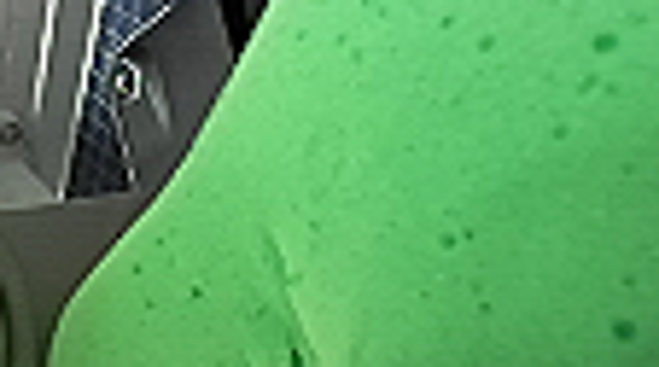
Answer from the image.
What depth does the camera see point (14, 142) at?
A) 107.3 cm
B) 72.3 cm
A)

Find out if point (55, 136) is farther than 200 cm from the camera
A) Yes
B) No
B)

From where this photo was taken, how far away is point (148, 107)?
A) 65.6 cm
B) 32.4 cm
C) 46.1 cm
A)

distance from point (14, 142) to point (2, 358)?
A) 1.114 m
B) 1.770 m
A)

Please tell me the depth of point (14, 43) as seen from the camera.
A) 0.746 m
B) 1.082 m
B)

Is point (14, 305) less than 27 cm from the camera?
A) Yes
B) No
A)

